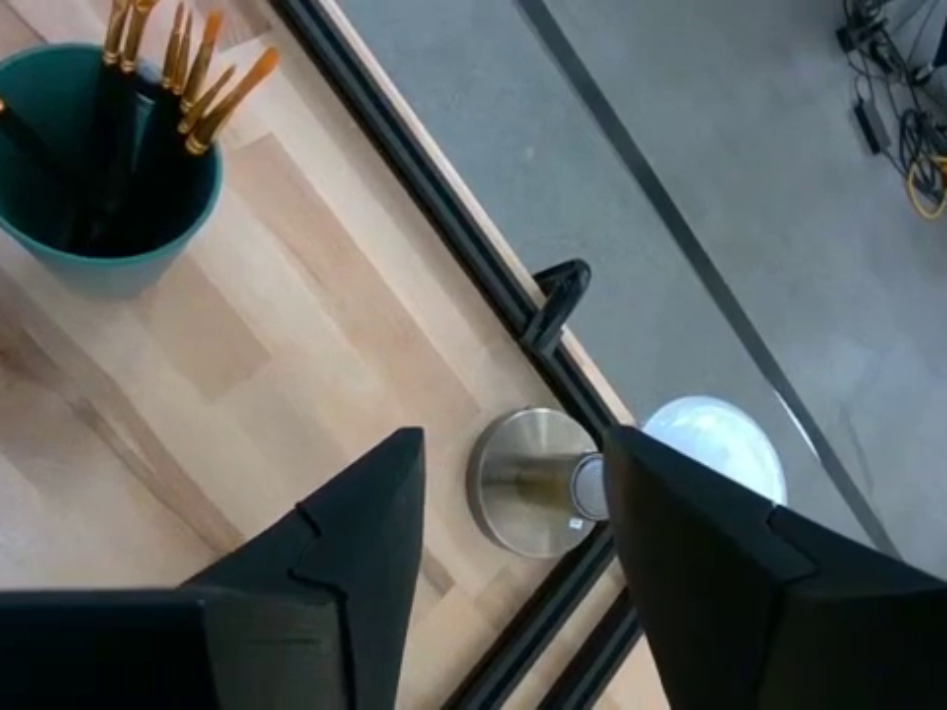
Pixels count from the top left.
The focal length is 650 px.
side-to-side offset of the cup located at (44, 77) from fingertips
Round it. 17 cm left
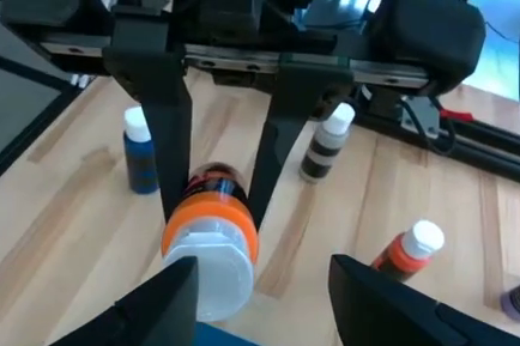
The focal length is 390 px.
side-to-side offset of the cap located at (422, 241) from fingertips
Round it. 14 cm right
